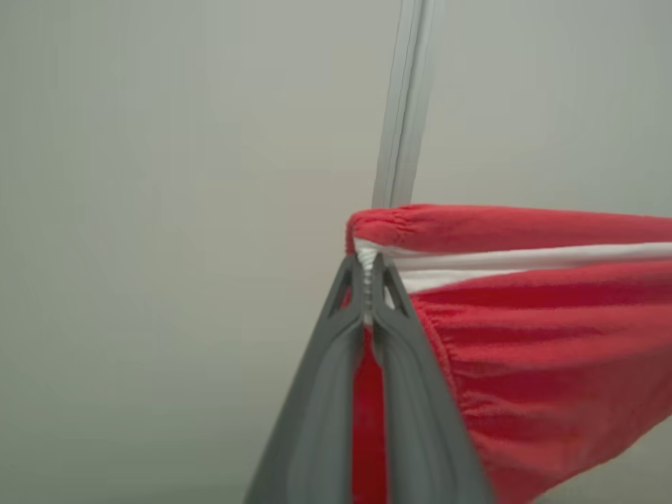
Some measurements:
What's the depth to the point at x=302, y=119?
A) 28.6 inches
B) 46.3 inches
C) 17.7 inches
C
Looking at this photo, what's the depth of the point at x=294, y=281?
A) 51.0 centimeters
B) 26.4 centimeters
A
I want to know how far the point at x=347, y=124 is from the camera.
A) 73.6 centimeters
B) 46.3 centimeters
B
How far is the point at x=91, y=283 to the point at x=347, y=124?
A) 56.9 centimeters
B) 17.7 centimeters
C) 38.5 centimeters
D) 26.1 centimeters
C
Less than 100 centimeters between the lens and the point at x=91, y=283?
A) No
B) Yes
B
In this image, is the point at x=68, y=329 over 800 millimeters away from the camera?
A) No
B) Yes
A
